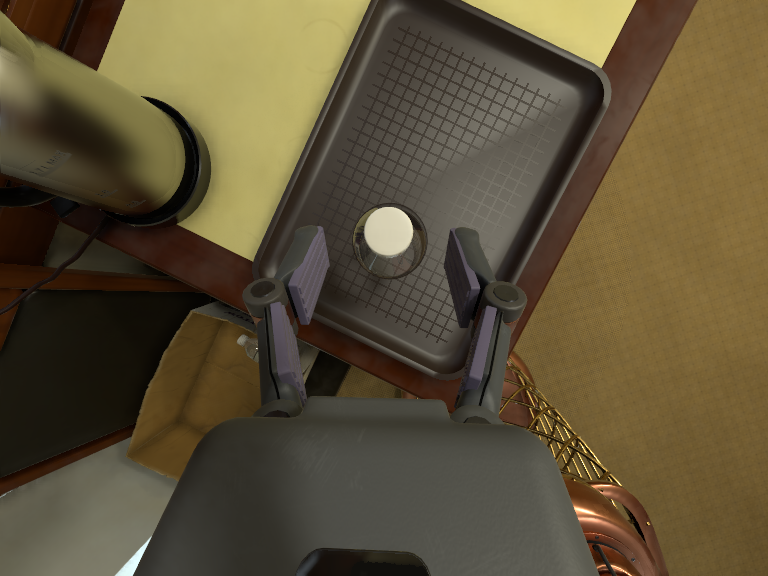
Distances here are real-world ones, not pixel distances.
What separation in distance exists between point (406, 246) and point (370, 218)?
0.095 ft

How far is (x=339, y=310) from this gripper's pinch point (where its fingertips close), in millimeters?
268

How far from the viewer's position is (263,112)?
0.385 meters

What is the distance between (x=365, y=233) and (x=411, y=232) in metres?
0.029

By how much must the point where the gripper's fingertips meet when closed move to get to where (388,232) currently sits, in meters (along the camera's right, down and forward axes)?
(0.002, -0.021, 0.039)

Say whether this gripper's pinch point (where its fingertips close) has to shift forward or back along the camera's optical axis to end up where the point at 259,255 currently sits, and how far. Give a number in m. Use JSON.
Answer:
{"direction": "forward", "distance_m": 0.240}

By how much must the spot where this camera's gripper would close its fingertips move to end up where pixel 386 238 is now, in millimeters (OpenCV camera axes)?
(1, -17, 39)

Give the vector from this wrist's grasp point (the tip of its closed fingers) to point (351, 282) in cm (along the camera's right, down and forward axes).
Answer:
(-4.7, 0.6, 25.4)

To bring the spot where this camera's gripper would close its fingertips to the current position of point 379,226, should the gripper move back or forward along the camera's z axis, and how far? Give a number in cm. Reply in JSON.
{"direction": "forward", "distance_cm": 3.9}

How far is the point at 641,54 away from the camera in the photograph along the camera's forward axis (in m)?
0.364

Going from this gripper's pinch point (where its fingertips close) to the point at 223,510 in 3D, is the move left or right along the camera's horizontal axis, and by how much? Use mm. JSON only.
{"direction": "left", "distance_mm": 26}

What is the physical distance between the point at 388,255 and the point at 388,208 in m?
0.029

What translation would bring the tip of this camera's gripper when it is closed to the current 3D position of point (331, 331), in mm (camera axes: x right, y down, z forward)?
(-77, 77, 262)

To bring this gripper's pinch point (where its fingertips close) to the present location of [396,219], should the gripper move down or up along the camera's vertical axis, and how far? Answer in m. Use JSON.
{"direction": "up", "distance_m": 0.029}

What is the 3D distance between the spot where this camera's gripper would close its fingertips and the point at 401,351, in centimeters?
26.7

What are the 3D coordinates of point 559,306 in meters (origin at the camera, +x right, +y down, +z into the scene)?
(0.808, 0.085, 1.269)

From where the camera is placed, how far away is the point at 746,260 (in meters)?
1.229

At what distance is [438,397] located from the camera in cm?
39.7

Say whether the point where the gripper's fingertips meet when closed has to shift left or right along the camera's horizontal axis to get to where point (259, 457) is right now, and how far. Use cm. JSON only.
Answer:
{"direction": "left", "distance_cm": 2.3}

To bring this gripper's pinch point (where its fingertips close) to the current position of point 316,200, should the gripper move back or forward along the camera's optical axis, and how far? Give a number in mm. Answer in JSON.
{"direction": "forward", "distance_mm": 250}
